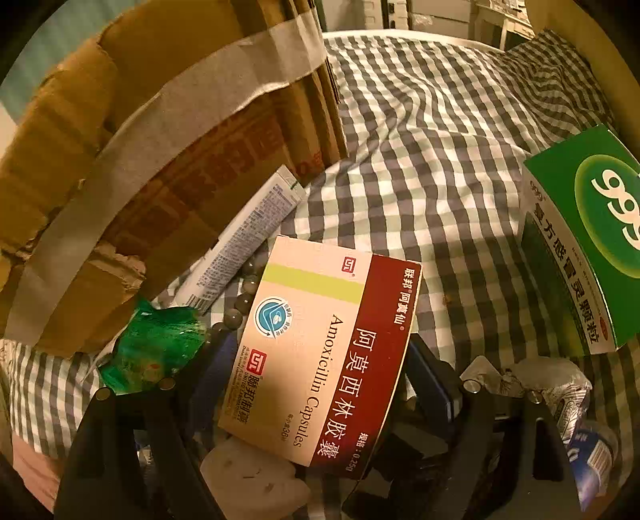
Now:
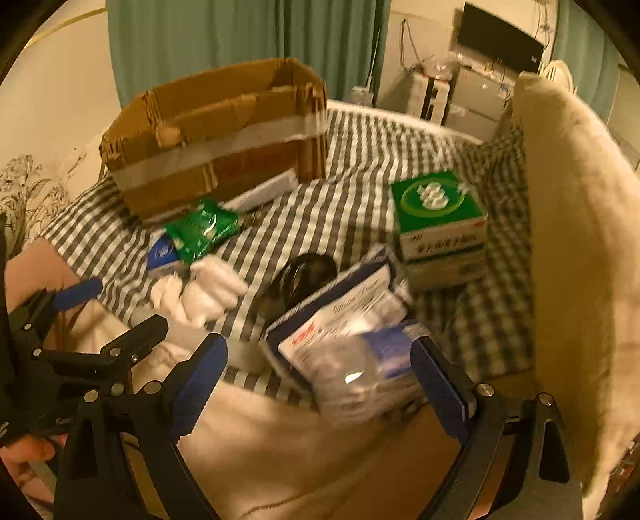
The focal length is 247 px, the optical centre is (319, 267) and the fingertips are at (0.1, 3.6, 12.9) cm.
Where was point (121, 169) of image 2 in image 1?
[4, 335]
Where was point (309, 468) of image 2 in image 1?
out of view
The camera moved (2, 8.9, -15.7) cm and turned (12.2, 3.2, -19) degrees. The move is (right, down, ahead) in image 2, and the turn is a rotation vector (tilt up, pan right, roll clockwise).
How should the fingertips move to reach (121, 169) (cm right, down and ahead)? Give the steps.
Same point in image 1: (4, 335)
Lens distortion: too large to triangulate
Estimated depth ≈ 18.5 cm
Right of the camera ≈ -21.3 cm
Down from the camera ≈ -10.6 cm
Offset = (right, down, depth) - fingertips = (-21.3, -10.6, 18.5) - (0.1, 3.6, 12.9) = (-21.4, -14.2, 5.6) cm
Would closing now pinch that exact spot? no
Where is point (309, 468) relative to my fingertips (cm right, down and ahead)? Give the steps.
Same point in image 1: out of view, so can't triangulate
Estimated depth ≈ 14.0 cm
Right of the camera ≈ -0.8 cm
Down from the camera ≈ 15.1 cm
Offset = (right, down, depth) - fingertips = (-0.8, 15.1, 14.0) - (0.1, 3.6, 12.9) = (-0.9, 11.5, 1.1) cm
Would closing now pinch that exact spot? no
